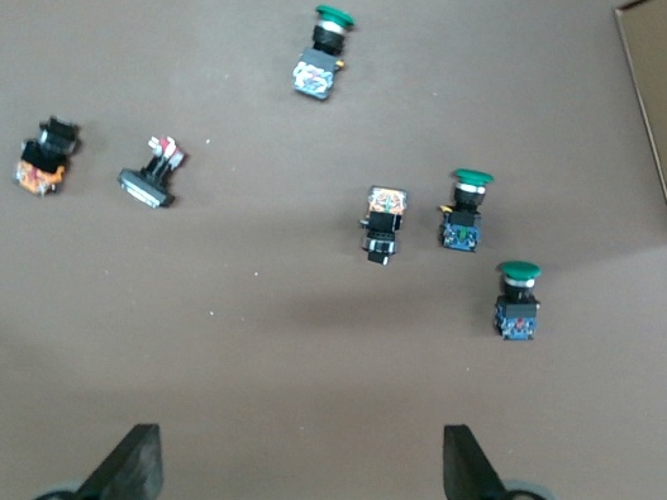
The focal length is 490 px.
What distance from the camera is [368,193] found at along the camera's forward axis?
50.2 centimetres

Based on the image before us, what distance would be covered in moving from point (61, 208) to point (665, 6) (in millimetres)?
590

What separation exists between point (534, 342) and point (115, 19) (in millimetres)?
543

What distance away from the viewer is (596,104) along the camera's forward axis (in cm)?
48.2

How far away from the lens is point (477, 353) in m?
0.540

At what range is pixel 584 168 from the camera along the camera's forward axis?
0.496 meters

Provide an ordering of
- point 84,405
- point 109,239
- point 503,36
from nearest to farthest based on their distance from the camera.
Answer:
point 503,36, point 109,239, point 84,405

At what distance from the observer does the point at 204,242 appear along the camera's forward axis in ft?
1.696

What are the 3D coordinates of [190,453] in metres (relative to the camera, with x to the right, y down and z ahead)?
(-0.170, 0.242, 0.573)

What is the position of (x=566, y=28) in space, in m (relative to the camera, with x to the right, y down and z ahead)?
(0.221, -0.210, 0.468)

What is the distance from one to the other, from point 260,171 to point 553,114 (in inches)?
11.70

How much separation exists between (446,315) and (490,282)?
5.8 centimetres

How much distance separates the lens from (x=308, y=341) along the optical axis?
1.769ft

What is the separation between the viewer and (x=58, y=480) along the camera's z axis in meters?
0.584

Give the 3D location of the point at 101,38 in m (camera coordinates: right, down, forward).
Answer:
(-0.226, -0.206, 0.475)

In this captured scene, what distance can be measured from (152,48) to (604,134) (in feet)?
1.487

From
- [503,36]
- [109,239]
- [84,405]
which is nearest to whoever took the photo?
[503,36]

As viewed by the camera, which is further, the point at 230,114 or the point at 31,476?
the point at 31,476

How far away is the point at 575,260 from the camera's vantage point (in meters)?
0.515

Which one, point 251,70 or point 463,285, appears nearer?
point 251,70

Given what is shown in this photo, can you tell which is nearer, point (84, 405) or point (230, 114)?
point (230, 114)

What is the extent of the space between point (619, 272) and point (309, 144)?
35.2 cm

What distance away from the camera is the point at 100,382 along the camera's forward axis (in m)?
0.555
